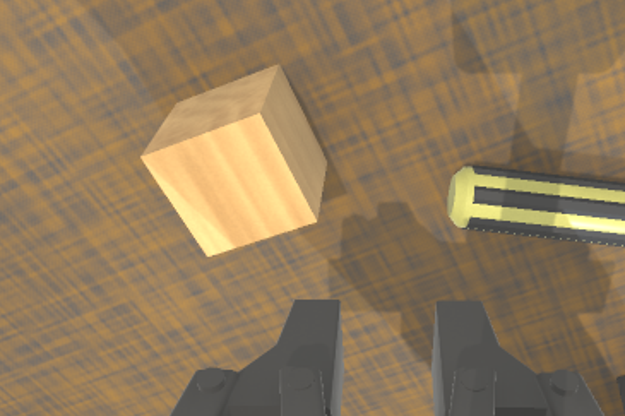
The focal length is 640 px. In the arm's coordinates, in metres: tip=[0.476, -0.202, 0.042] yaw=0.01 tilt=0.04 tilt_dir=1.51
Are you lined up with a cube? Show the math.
Cube: pixel (240, 161)
Spot straight below the gripper: (388, 154)
Error right in the image ~ -0.038 m
Error up in the image ~ 0.015 m
Image right, in the arm's axes = (cos(yaw), sin(yaw)) = (cos(0.01), sin(0.01)) = (1.000, 0.010)
Image up, in the arm's axes = (-sin(yaw), cos(yaw)) = (-0.010, 1.000)
Move = error right * image right + error up * image up = -0.038 * (1.000, 0.010) + 0.015 * (-0.010, 1.000) = (-0.038, 0.015) m
New position = tip + move = (0.476, -0.202) + (-0.038, 0.015) = (0.438, -0.187) m
Length of the move = sqrt((-0.038)**2 + 0.015**2) = 0.041 m
Lined up (within 0.02 m)? 0.041 >= 0.02, so no
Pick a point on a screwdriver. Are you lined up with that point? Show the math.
Screwdriver: pixel (588, 211)
Spot straight below the gripper: (388, 154)
Error right in the image ~ 0.059 m
Error up in the image ~ -0.009 m
Image right, in the arm's axes = (cos(yaw), sin(yaw)) = (cos(0.01), sin(0.01)) = (1.000, 0.010)
Image up, in the arm's axes = (-sin(yaw), cos(yaw)) = (-0.010, 1.000)
Move = error right * image right + error up * image up = 0.059 * (1.000, 0.010) + (-0.009) * (-0.010, 1.000) = (0.059, -0.008) m
New position = tip + move = (0.476, -0.202) + (0.059, -0.008) = (0.535, -0.210) m
Length of the move = sqrt(0.059**2 + (-0.008)**2) = 0.060 m
Lined up (within 0.02 m)? 0.060 >= 0.02, so no
